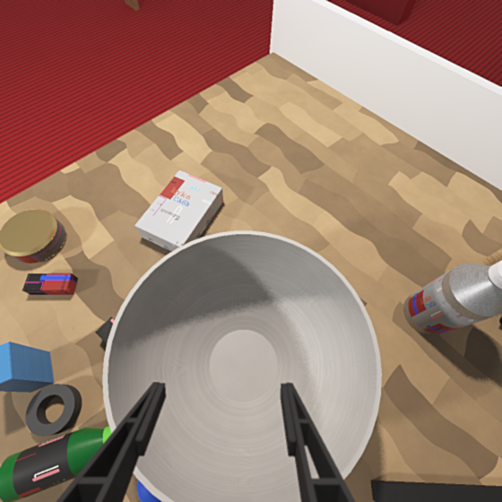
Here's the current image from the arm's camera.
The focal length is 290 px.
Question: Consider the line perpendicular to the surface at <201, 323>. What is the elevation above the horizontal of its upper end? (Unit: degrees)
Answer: Approximately 46°.

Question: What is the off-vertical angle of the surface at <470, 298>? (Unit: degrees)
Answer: Approximately 32°.

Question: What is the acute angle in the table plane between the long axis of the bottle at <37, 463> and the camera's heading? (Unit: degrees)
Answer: Approximately 68°.

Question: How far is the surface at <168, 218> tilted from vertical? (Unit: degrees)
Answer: Approximately 90°.

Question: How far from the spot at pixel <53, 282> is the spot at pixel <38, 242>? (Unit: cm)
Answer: Approximately 6.9 cm.

